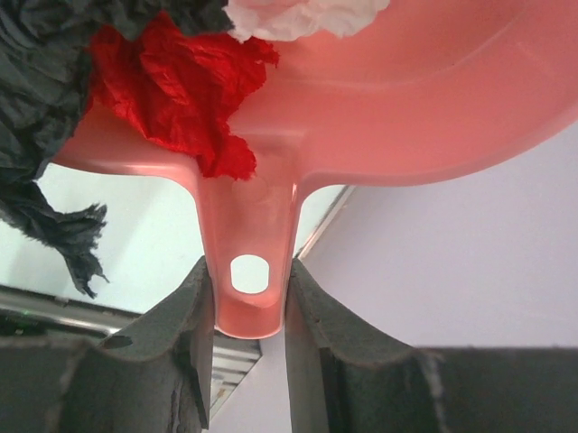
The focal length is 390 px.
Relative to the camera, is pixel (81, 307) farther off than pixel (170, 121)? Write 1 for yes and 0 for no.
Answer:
1
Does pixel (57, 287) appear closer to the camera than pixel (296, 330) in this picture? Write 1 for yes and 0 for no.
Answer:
0
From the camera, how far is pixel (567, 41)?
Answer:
Pixel (567, 41) sits 9.4 centimetres from the camera.
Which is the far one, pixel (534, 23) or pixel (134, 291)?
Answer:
Of pixel (534, 23) and pixel (134, 291), the one with the larger depth is pixel (134, 291).
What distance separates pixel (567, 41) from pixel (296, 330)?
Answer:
distance from pixel (567, 41) to pixel (296, 330) is roughly 9.1 centimetres
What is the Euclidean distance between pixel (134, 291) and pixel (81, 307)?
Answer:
The Euclidean distance from pixel (134, 291) to pixel (81, 307) measures 7.2 centimetres.
